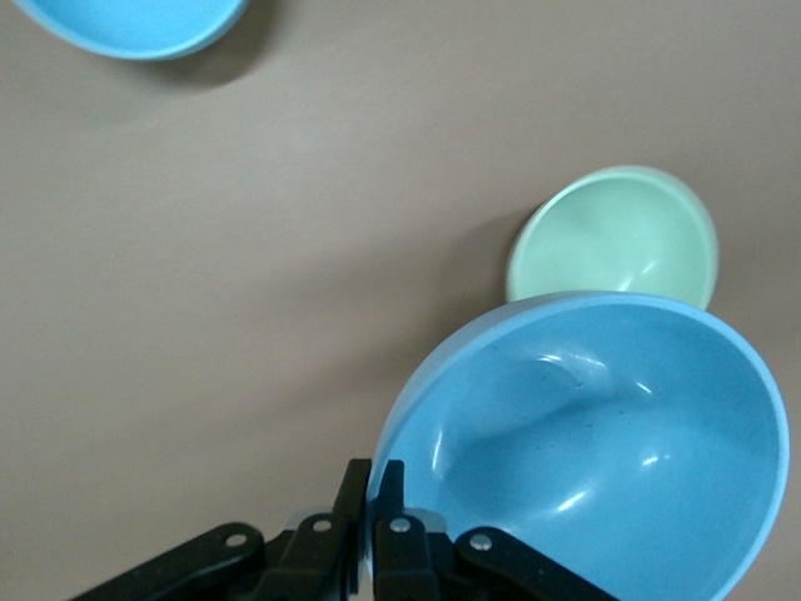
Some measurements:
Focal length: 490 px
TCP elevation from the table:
19.3 centimeters.
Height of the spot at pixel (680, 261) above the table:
2.4 centimeters.
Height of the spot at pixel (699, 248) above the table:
3.0 centimeters.
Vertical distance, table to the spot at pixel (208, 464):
0.0 centimeters.
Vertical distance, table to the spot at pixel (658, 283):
1.9 centimeters.
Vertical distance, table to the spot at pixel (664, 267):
2.1 centimeters.
